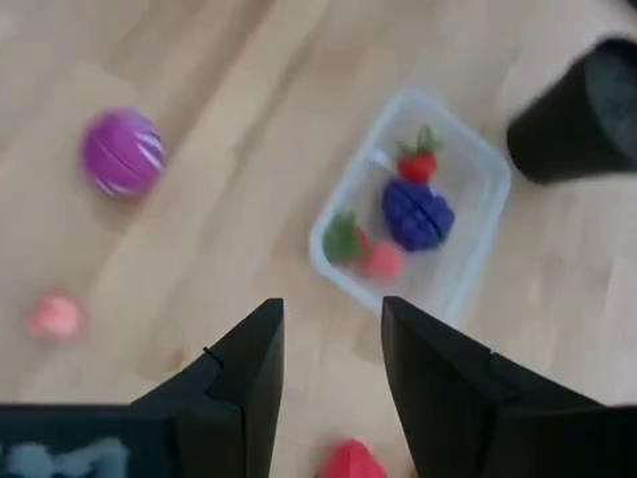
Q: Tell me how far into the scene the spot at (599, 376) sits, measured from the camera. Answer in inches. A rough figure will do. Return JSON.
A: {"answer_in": 17}
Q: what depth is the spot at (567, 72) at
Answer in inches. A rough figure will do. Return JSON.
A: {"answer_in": 15}
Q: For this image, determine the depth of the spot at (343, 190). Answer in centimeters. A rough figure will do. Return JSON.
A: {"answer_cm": 36}
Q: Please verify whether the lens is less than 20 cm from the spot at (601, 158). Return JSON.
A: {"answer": false}
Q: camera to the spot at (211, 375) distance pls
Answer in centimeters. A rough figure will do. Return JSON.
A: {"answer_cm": 6}
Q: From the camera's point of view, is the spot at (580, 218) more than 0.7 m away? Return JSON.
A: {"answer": false}
